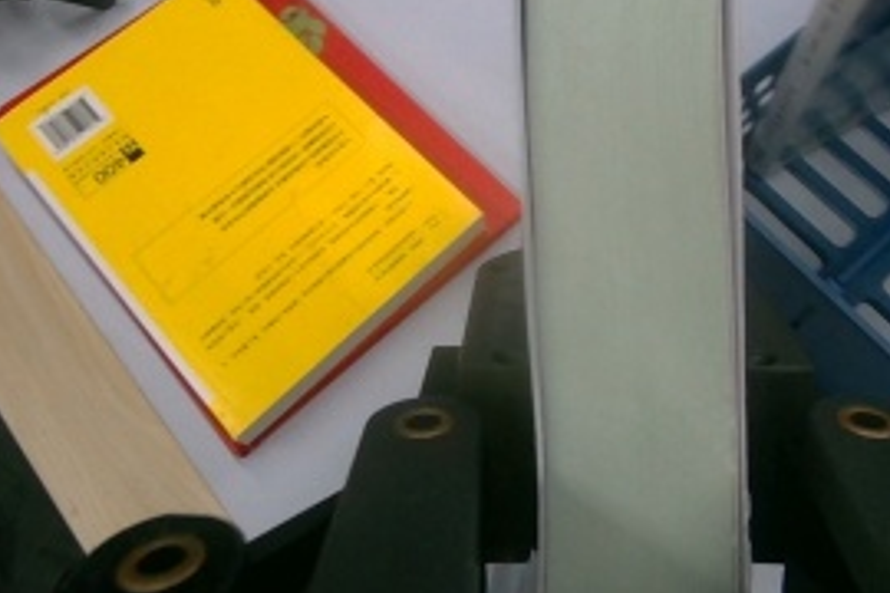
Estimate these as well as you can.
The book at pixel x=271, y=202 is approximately 0.170m in width.
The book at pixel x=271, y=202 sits 0.341m from the camera.
